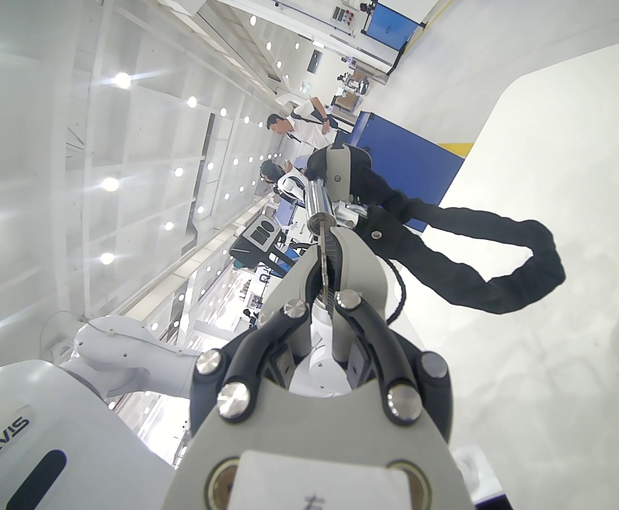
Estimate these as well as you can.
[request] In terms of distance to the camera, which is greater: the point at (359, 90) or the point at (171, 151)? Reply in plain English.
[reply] Of the point at (359, 90) and the point at (171, 151), the one farther from the camera is the point at (359, 90).
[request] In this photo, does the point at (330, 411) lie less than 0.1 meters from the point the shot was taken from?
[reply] Yep
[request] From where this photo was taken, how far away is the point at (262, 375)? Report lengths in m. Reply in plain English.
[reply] In this image, the depth of the point at (262, 375) is roughly 0.07 meters.
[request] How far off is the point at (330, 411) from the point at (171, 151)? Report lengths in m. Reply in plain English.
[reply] Going straight from the point at (171, 151) to the point at (330, 411) covers 5.03 meters.
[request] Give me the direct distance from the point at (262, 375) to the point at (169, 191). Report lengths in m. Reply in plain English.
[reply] Measured in 3D, the distance from the point at (262, 375) to the point at (169, 191) is 5.17 meters.
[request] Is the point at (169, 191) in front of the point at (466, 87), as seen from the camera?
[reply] Nope
